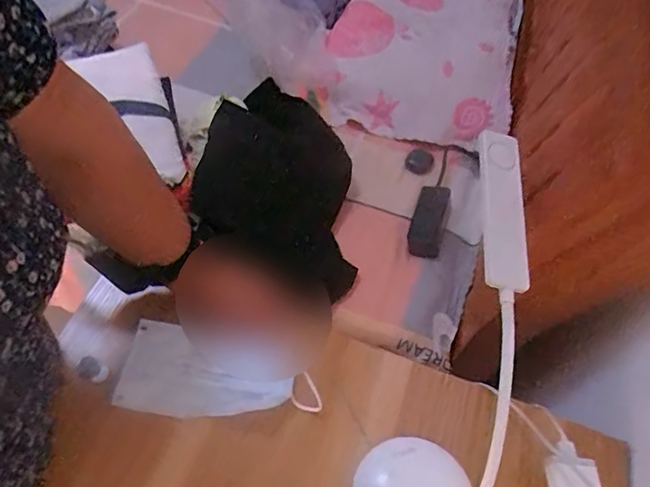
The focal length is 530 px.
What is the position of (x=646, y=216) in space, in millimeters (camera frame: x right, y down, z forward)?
(333, -28, 555)

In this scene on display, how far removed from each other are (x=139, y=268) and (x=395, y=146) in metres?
0.66

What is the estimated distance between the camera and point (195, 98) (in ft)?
3.23

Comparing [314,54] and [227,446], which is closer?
[227,446]

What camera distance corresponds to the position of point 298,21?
1110mm

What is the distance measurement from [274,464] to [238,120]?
61.0 centimetres

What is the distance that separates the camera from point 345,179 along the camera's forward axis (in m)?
0.91

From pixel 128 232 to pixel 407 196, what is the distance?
59.9 centimetres

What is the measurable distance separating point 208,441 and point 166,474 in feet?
0.15

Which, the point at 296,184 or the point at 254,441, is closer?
the point at 254,441

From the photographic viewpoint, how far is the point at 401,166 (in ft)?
3.31

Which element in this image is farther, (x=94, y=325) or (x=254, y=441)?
(x=94, y=325)

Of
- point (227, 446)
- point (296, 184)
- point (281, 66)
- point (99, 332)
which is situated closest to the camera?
point (227, 446)

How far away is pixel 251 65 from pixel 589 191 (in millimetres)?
770

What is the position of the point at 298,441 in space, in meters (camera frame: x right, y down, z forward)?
(-0.027, 0.196, 0.521)

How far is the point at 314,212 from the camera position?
887 millimetres

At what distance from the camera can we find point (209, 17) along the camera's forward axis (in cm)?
117.8

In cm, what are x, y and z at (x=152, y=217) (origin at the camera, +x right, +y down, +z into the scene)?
(-14.6, -2.2, 44.2)

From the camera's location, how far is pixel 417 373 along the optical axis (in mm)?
559

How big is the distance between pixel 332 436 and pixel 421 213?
1.634 feet

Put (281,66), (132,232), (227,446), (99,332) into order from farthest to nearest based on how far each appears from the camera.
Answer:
1. (281,66)
2. (99,332)
3. (227,446)
4. (132,232)

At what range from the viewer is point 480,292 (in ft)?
2.96

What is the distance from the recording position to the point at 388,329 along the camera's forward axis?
0.84 m
